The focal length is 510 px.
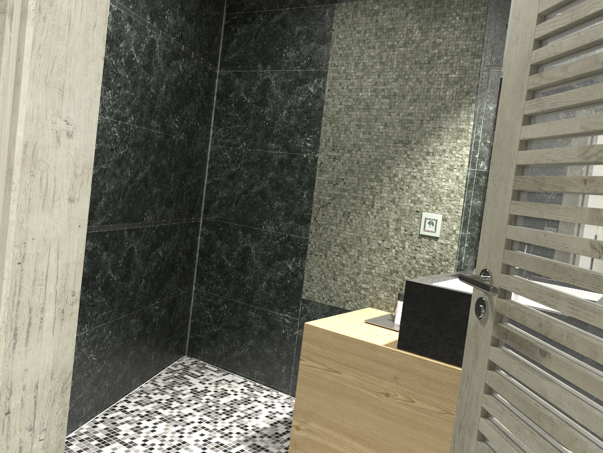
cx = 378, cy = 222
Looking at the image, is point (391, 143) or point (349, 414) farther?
point (391, 143)

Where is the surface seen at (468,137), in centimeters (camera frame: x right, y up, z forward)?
(50, 48, 287)

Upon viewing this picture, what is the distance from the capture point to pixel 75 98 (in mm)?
721

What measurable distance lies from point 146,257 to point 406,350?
180cm

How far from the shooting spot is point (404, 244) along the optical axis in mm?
3057

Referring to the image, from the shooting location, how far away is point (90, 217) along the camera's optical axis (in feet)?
8.42

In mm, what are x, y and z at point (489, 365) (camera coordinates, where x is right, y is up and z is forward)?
(299, -388, 1394)

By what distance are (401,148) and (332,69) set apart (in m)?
0.75

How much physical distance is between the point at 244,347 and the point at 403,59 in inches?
88.8

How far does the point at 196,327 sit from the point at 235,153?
137cm

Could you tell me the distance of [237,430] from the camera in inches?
114

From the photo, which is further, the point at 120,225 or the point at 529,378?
the point at 120,225

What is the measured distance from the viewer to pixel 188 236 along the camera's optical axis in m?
3.76

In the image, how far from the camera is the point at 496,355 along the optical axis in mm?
1352

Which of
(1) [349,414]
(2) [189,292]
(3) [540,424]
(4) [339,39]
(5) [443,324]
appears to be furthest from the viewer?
(2) [189,292]

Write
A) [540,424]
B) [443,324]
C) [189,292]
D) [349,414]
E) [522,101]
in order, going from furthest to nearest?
[189,292]
[349,414]
[443,324]
[522,101]
[540,424]

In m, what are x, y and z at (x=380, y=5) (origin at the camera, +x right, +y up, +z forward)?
(0.01, 1.34, 3.18)

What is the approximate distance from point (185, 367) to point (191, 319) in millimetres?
379

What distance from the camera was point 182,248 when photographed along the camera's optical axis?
145 inches

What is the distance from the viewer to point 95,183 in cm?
257

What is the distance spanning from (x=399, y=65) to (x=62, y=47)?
258 cm

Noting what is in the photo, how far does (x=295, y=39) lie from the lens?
11.5 feet

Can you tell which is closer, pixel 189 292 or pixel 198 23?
pixel 198 23
